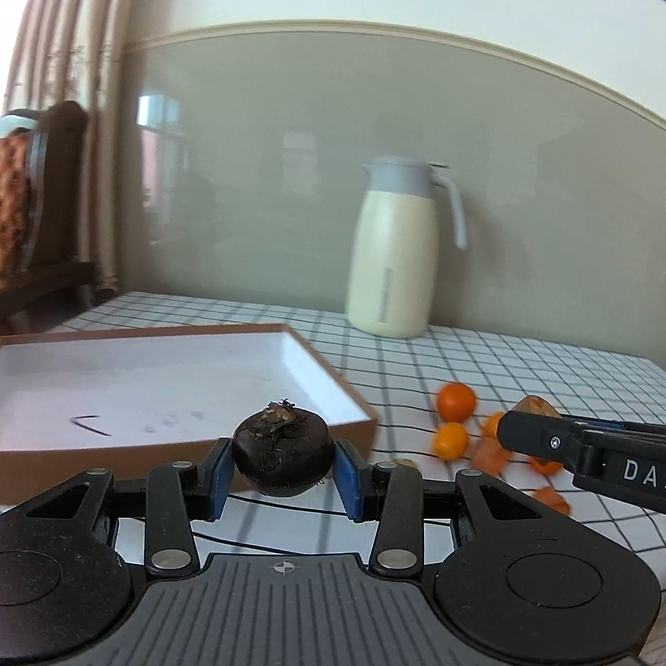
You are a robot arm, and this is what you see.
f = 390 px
Seen from the reverse side of a transparent slide of this photo, which side of the cream thermos jug is the dark purple-brown fruit located at (283,447) on: left or right?
1: left
2: right
2
Dragging both straight at the camera, does the dark purple-brown fruit located at (283,447) reach it before the cream thermos jug?
1: yes
2: no
1
If someone who confuses left with right were asked to point at the object on the left here, which would they point at, the dark purple-brown fruit located at (283,447) or the cream thermos jug?
1: the dark purple-brown fruit
2: the cream thermos jug
2
Considering only the cream thermos jug and the dark purple-brown fruit located at (283,447), is the cream thermos jug in the background or the foreground?
1: the foreground
2: the background
2
